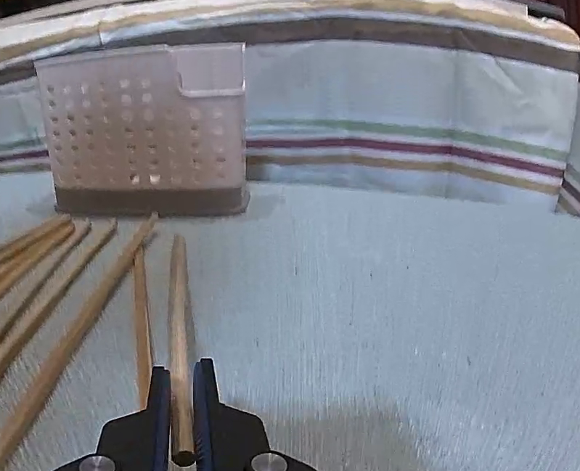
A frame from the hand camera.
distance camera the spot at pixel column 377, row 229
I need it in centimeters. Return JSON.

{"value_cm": 35.2}

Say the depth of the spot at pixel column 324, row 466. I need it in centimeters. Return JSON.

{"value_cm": 14.5}

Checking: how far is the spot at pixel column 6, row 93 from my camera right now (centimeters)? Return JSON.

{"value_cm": 55.1}

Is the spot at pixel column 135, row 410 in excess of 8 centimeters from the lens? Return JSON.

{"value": true}

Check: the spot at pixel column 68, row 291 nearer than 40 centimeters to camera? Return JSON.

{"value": true}

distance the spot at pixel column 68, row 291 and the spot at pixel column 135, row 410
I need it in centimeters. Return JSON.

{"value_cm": 11.5}

